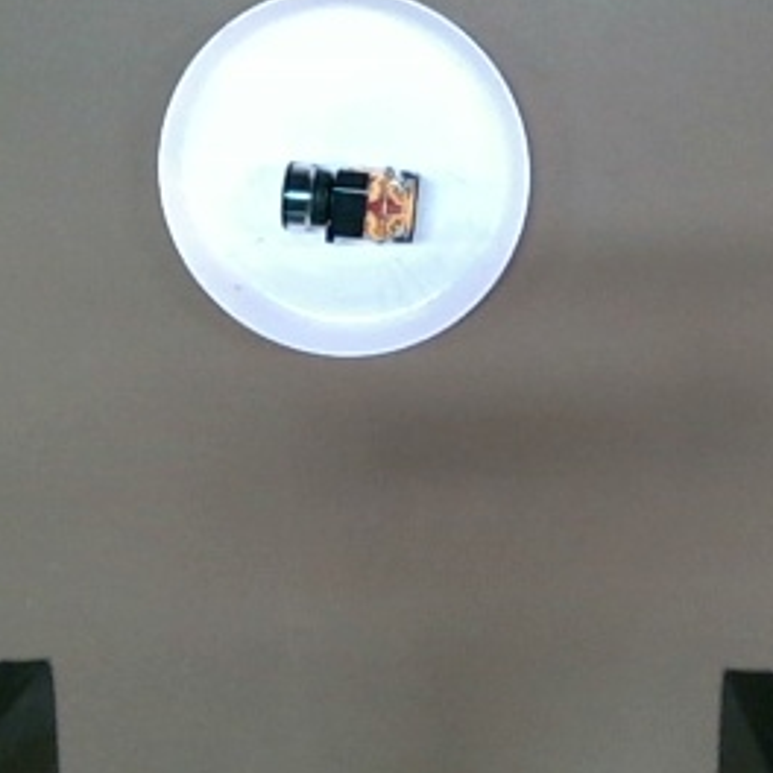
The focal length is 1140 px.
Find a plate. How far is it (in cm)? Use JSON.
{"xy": [338, 77], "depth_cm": 56.5}
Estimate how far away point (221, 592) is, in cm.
63.2
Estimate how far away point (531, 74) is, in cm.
57.0
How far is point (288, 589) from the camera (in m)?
0.631
